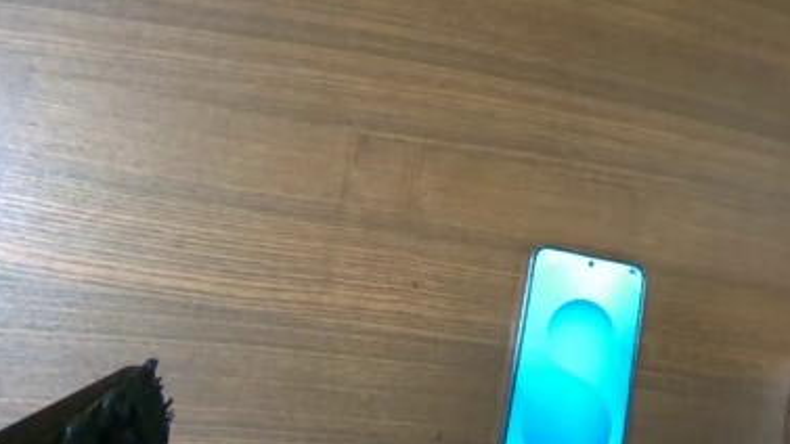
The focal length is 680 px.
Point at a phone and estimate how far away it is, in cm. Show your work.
Location: (581, 327)
Endpoints: (511, 381), (630, 398)
Size in the image = sqrt((630 - 511)**2 + (398 - 381)**2) = 120 px
True size ~ 6.8 cm
Depth = focal length * true size / size in the image = 680 * 6.8 / 120 = 38.5 cm
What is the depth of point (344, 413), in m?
0.349
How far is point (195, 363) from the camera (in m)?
0.335
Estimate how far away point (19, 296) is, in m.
0.320
